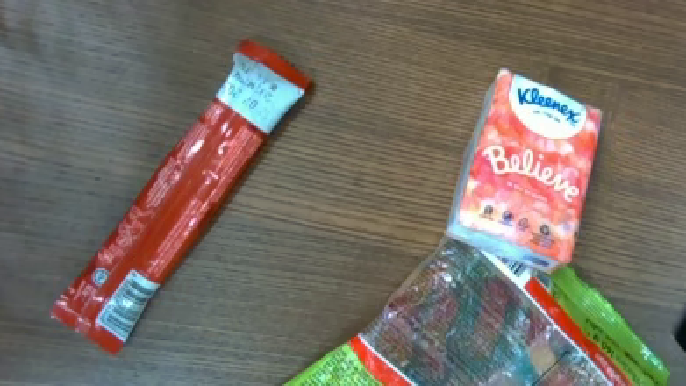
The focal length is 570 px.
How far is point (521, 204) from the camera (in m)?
0.232
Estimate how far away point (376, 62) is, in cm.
26.1
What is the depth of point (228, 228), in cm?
26.1
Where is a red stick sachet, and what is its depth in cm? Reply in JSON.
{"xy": [99, 306], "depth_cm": 25.2}
